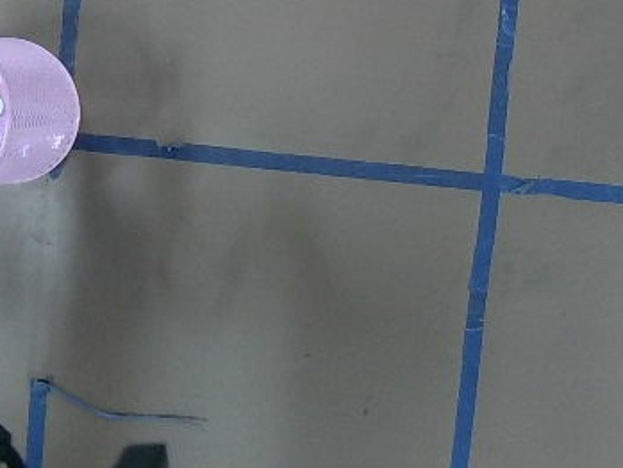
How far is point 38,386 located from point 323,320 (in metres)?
0.172

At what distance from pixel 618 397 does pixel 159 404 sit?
26.4 cm

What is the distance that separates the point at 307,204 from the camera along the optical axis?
473 millimetres

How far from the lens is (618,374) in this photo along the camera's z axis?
1.556ft

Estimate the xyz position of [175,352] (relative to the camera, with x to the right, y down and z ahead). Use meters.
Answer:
(-0.078, 0.068, 0.493)

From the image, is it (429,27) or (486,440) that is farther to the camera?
(486,440)

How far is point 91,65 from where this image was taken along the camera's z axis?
471mm

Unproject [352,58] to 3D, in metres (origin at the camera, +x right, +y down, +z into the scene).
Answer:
(0.023, -0.098, 0.458)

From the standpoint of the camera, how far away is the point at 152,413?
50.0 centimetres

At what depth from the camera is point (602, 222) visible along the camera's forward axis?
0.461 m

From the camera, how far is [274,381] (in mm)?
491

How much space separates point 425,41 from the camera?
1.488ft

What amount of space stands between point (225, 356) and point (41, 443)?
0.399ft

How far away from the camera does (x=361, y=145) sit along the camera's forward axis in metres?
0.466

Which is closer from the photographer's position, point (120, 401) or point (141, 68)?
point (141, 68)

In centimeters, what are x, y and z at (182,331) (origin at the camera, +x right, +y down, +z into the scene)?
(-7.4, 5.6, 49.1)

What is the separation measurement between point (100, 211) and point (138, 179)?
29 mm

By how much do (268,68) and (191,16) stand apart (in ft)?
0.170

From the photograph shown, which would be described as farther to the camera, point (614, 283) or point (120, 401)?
point (120, 401)

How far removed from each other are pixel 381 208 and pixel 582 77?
0.440 ft

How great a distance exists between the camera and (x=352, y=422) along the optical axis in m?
0.491
